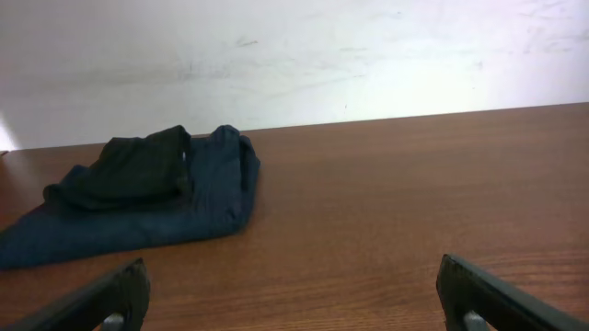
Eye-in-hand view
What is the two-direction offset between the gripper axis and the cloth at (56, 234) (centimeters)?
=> It's 25.9 centimeters to the left and 13.6 centimeters down in the gripper's frame.
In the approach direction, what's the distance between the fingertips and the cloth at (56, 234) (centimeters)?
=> 18.4 centimeters ahead.
